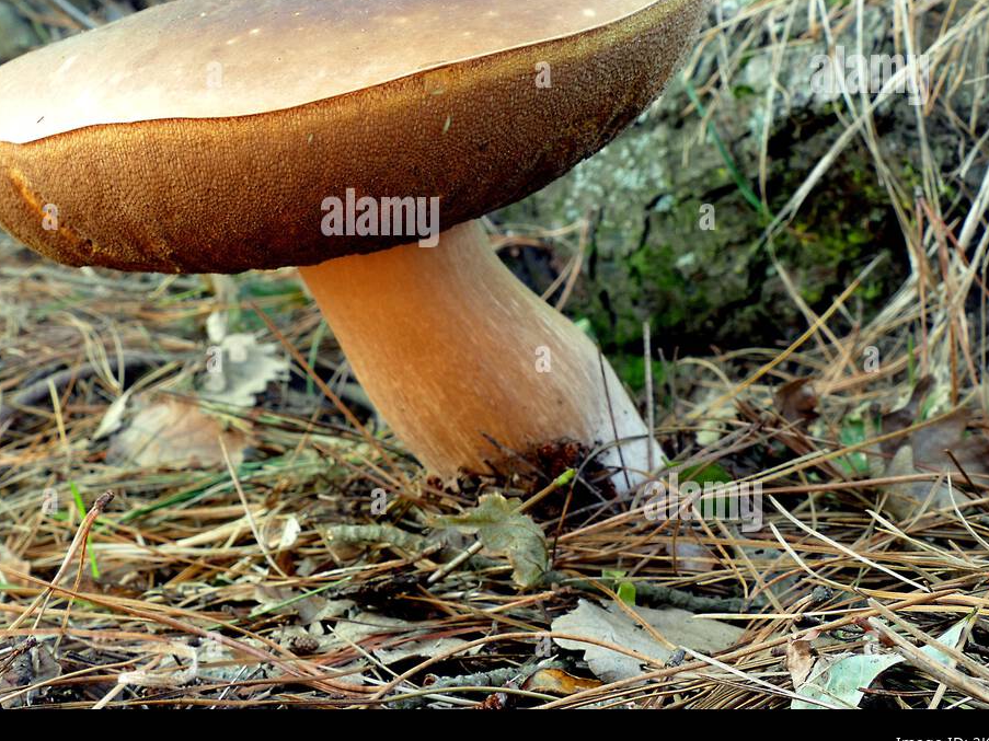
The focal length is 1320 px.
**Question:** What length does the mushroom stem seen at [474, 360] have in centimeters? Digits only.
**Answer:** 8.5

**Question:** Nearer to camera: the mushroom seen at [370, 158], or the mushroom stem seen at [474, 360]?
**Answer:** mushroom

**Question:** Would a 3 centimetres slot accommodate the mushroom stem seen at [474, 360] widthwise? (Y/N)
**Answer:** N

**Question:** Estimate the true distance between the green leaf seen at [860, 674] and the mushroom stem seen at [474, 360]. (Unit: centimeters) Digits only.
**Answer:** 10.1

